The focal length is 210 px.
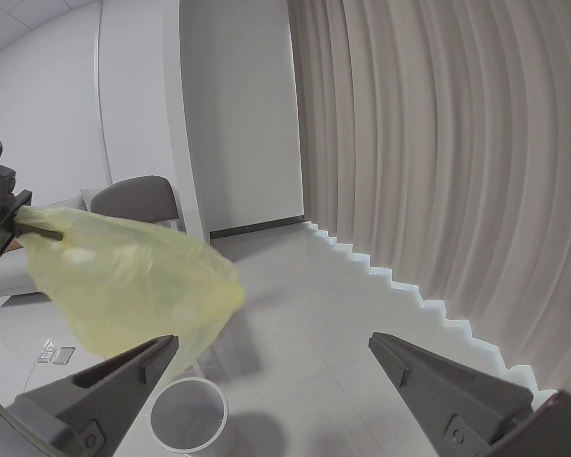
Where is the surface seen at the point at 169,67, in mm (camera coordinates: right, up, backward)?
(-738, 1058, -1036)

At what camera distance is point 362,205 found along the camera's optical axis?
1.50 meters

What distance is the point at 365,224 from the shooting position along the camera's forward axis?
4.979ft

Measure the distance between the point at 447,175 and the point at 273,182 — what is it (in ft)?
5.60

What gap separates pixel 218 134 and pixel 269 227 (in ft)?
3.75

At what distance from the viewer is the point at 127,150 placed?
1.64 m

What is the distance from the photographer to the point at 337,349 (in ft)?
2.78

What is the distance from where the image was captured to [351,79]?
130.1cm

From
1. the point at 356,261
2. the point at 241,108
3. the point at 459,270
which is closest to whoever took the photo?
the point at 459,270

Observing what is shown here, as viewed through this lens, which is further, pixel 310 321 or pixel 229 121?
pixel 229 121

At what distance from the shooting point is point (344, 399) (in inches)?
24.22

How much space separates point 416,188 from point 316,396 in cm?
109.1

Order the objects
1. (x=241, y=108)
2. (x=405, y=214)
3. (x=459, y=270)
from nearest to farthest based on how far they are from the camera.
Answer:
(x=459, y=270)
(x=405, y=214)
(x=241, y=108)

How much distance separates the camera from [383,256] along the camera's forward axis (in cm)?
137.1

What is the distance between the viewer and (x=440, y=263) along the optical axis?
3.097 feet

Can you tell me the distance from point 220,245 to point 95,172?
152.8cm

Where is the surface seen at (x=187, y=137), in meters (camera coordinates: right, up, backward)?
(-0.637, 0.602, -1.222)

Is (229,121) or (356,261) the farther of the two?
(229,121)

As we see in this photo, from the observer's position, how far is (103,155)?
5.140 feet

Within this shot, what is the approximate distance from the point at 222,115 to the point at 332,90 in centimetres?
108.4

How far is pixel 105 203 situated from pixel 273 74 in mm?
2055

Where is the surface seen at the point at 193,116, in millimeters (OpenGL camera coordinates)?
(-887, 1097, -1779)

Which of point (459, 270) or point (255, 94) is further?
point (255, 94)
